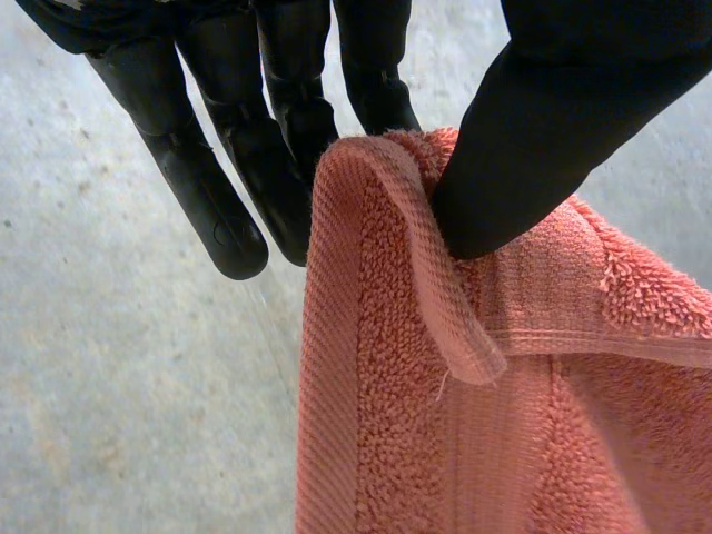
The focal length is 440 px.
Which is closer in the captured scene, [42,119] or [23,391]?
[23,391]

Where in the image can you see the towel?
(445, 391)

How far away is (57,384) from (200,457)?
20.5 cm

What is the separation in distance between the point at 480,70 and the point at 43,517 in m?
1.121

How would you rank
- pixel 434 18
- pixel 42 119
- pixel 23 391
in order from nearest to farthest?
pixel 23 391
pixel 42 119
pixel 434 18

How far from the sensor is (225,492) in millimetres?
586

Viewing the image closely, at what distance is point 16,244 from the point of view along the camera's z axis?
22.79 inches

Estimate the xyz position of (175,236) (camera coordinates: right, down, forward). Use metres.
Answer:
(-0.274, -0.052, 0.657)

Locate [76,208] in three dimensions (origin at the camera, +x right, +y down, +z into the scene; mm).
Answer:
(-400, -89, 618)

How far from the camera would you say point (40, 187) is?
609 mm

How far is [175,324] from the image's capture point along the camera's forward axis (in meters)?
0.623

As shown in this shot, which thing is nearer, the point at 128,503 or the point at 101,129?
the point at 128,503

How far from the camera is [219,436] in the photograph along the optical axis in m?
0.602

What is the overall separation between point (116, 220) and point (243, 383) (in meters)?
0.301

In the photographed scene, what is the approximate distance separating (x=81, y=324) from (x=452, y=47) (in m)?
0.929

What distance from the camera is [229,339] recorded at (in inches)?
25.33

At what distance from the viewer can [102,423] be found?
21.96 inches

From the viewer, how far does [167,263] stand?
2.106 ft
